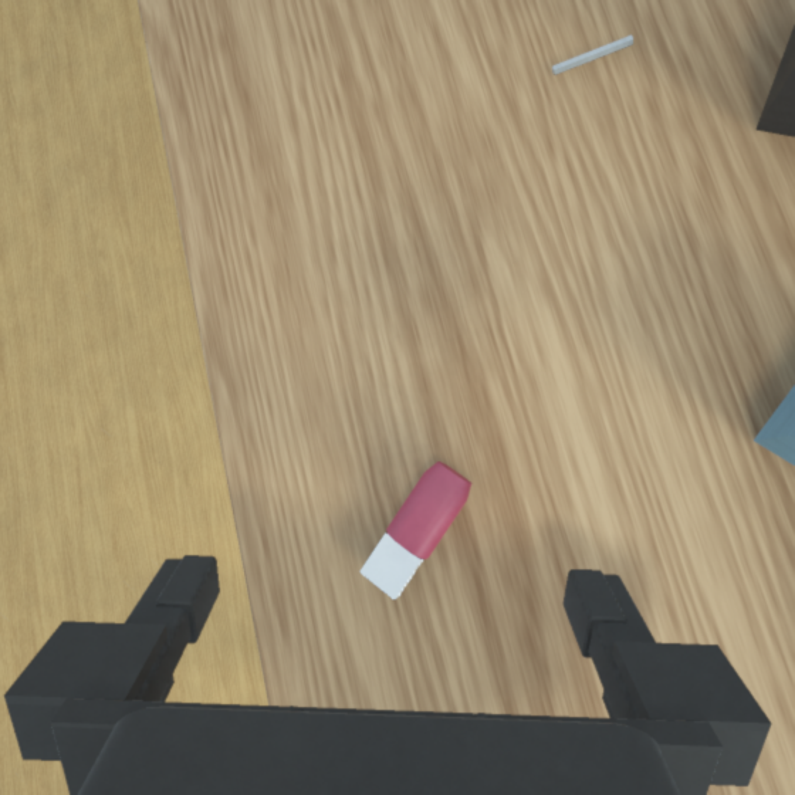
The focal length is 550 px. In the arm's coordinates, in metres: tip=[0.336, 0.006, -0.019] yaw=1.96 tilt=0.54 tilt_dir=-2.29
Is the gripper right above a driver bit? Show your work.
Driver bit: at (592, 54)
Going straight down, the gripper lands at: (422, 558)
Gap right in the picture ≈ 0.059 m
Gap up in the picture ≈ 0.192 m
Picture right, in the arm's axes = (cos(yaw), sin(yaw)) = (cos(1.96), sin(1.96)) = (-0.379, 0.925)
Picture up, in the arm's axes = (-sin(yaw), cos(yaw)) = (-0.925, -0.379)
Move = gap right × picture right + gap up × picture up = 0.059 × (-0.379, 0.925) + 0.192 × (-0.925, -0.379) = (-0.200, -0.018) m
New position = tip + move = (0.336, 0.006) + (-0.200, -0.018) = (0.136, -0.012) m
Length of the move = √((-0.200)² + (-0.018)²) = 0.201 m
Lined up (within 0.02 m)? 0.201 ≥ 0.02, so no
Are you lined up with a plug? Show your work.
Plug: at (416, 528)
Going straight down, the gripper lands at: (422, 558)
Gap right in the picture ≈ -0.001 m
Gap up in the picture ≈ 0.010 m
Picture right, in the arm's axes = (cos(yaw), sin(yaw)) = (cos(1.96), sin(1.96)) = (-0.379, 0.925)
Picture up, in the arm's axes = (-sin(yaw), cos(yaw)) = (-0.925, -0.379)
Move = gap right × picture right + gap up × picture up = -0.001 × (-0.379, 0.925) + 0.010 × (-0.925, -0.379) = (-0.009, -0.005) m
New position = tip + move = (0.336, 0.006) + (-0.009, -0.005) = (0.327, 0.001) m
Length of the move = √((-0.009)² + (-0.005)²) = 0.010 m
Lined up (within 0.02 m)? 0.010 < 0.02, so yes
